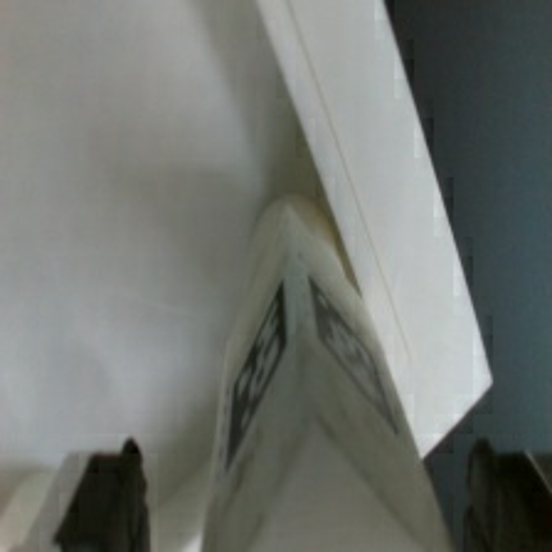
[request] Distance of the leg located at [309, 370] from the lens? If something is missing from the image, reply 'absent'.
[reply] 6 centimetres
[request] How far from the camera would you say the point at [321, 151] is?
[reply] 11 centimetres
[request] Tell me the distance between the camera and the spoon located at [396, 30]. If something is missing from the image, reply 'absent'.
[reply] absent
[request] Could you estimate how far the point at [124, 319] is from the camera?
[reply] 14 centimetres
